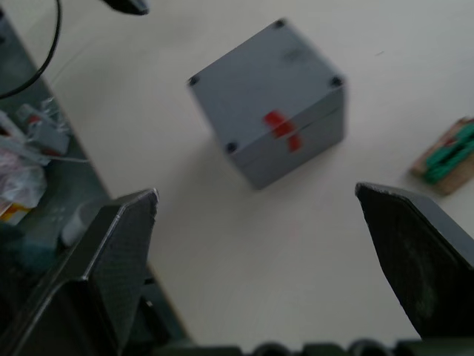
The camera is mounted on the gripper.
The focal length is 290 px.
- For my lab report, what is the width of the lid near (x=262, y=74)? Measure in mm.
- Roughly 74 mm.
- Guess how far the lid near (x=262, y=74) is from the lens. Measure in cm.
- Roughly 17.2 cm.
